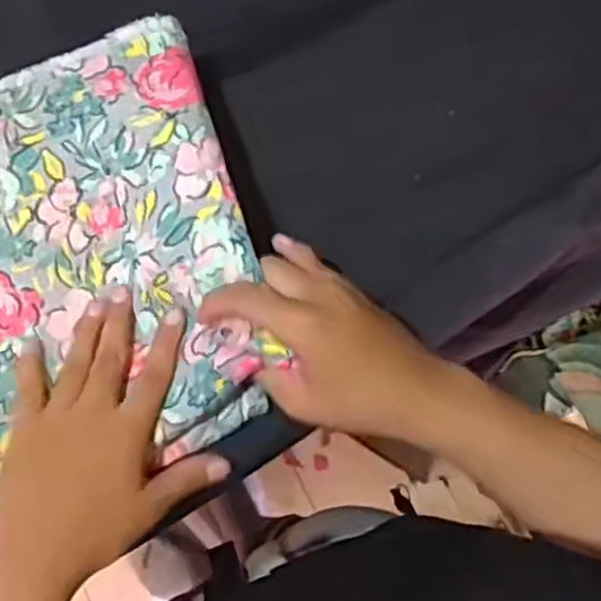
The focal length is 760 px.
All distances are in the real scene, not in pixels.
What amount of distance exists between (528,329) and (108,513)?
345 mm

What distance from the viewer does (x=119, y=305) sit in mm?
427

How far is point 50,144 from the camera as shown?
1.364 ft

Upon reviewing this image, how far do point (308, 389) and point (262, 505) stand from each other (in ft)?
3.10

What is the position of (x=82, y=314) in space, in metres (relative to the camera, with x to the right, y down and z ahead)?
(-0.128, 0.008, 0.430)

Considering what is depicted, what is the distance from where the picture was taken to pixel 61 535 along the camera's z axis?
37.0cm

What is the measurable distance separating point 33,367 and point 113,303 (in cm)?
6.0

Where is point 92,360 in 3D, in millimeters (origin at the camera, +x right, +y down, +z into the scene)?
(-117, 34, 413)

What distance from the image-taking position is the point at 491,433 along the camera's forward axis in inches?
15.91

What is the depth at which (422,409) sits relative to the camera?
400 millimetres

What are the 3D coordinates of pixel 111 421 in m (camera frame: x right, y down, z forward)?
(-0.102, 0.064, 0.395)

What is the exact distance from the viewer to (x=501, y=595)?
1.070ft

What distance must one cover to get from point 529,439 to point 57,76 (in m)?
0.33

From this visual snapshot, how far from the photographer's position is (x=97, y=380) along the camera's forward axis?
1.338 feet

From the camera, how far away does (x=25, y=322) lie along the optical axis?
1.397 feet

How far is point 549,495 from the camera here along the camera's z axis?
1.310ft
